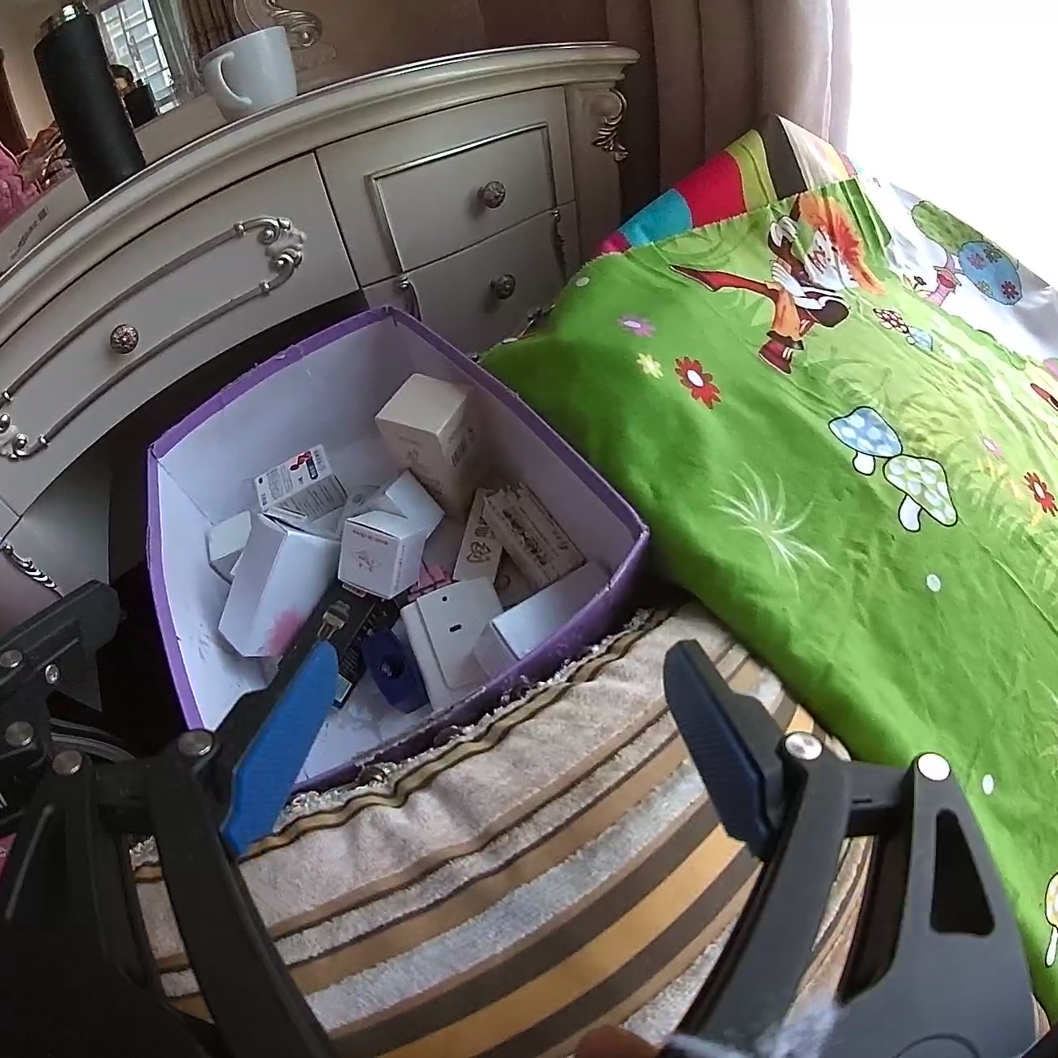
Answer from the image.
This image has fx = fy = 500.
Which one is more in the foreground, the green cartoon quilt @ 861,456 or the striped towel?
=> The striped towel.
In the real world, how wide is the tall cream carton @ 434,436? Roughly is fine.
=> 8 cm.
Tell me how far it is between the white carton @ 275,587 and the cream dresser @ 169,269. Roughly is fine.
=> 30 cm.
